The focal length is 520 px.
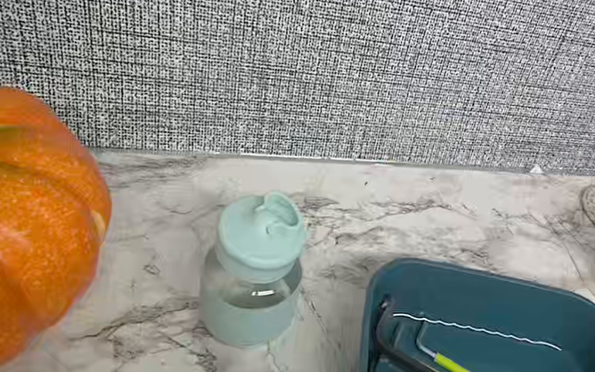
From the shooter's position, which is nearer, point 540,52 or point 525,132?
point 540,52

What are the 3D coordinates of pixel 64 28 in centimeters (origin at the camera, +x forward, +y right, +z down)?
(54.5, -21.5, -14.3)

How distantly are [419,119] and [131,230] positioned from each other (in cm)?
35.1

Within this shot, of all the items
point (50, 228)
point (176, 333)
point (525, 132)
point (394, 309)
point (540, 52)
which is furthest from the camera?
point (525, 132)

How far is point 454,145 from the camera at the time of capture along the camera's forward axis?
67.9 cm

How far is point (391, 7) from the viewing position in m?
0.555

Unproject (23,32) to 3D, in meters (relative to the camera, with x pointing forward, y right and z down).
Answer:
(0.545, -0.249, -0.138)

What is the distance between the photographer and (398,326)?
48.0 cm

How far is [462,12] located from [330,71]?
166 millimetres

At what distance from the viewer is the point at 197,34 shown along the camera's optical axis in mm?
560

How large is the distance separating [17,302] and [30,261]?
24mm

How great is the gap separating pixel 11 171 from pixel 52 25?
0.223 meters

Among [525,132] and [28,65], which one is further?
[525,132]

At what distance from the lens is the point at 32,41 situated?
55.1cm

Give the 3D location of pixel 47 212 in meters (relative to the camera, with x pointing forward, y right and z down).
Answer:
(0.374, -0.154, 0.014)

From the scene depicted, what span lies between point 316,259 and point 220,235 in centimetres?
15.2

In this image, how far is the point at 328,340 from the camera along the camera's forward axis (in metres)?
0.465

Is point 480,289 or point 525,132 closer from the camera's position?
point 480,289

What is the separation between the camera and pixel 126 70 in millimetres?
577

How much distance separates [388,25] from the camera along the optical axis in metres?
0.568

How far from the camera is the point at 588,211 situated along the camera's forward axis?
63.6 centimetres

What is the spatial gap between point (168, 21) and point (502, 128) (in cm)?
43.3

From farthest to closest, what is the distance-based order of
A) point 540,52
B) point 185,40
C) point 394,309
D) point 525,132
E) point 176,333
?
point 525,132
point 540,52
point 185,40
point 394,309
point 176,333
